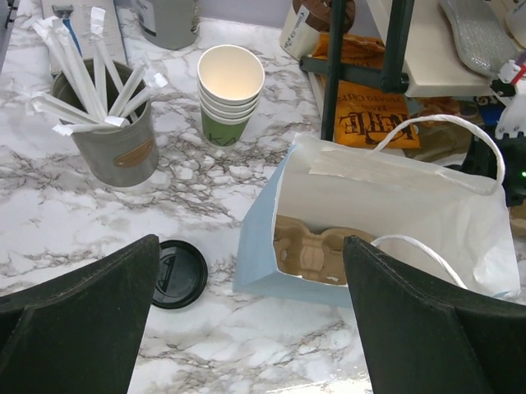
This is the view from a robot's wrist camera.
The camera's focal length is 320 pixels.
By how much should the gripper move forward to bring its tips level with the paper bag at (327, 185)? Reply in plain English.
0.158 metres in the pointing direction.
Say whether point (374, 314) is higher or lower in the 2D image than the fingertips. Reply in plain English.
Point (374, 314) is lower in the 2D image.
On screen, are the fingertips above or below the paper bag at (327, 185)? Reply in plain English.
In the photo, the fingertips are below the paper bag at (327, 185).
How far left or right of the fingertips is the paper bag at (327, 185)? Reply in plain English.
0.075 metres to the right, approximately.
